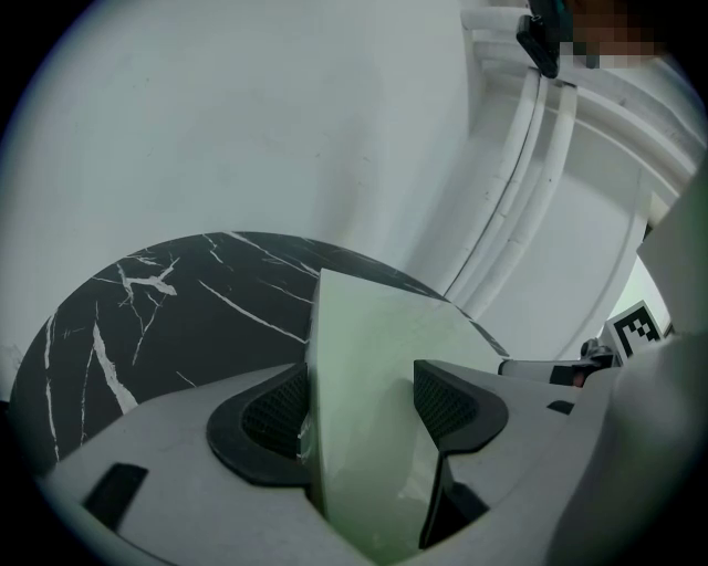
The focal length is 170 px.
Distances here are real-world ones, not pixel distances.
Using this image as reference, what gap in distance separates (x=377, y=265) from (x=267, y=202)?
337 millimetres

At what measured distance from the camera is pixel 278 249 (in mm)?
326

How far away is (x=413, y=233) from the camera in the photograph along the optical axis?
843 millimetres

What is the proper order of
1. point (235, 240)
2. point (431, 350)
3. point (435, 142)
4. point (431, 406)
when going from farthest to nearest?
1. point (435, 142)
2. point (235, 240)
3. point (431, 350)
4. point (431, 406)

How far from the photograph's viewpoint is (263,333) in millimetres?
152

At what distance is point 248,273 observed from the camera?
0.220m

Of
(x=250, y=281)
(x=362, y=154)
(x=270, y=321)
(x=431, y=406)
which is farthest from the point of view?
(x=362, y=154)

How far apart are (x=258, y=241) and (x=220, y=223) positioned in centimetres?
9.9

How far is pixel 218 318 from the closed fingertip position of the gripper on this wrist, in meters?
0.151

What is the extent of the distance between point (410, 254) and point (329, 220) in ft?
2.067

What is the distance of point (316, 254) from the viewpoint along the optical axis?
0.382m

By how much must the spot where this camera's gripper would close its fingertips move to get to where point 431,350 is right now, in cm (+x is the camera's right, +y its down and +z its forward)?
(5.3, 0.2, 1.3)

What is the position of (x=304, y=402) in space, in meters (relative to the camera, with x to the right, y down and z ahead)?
(-0.028, 0.066, 0.077)

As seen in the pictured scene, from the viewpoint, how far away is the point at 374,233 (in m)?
0.649

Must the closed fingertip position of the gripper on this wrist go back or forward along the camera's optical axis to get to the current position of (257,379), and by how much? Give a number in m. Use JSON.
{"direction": "back", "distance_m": 0.051}

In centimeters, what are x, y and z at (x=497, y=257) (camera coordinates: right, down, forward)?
(56.2, -10.2, 54.8)

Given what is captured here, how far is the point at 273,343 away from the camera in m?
0.148

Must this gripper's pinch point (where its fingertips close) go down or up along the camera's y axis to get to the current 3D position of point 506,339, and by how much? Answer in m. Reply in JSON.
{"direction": "down", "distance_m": 0.236}

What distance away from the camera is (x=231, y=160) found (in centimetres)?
24.1

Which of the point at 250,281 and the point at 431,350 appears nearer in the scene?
the point at 431,350

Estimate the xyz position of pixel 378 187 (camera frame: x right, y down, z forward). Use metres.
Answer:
(0.077, -0.326, 0.523)

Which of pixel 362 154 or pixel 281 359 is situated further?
pixel 362 154

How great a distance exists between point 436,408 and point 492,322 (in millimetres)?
816

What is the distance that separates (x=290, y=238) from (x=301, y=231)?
47 millimetres

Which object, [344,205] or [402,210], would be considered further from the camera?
[402,210]

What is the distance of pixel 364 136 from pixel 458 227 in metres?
0.580

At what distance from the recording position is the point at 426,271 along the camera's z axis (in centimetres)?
84.5
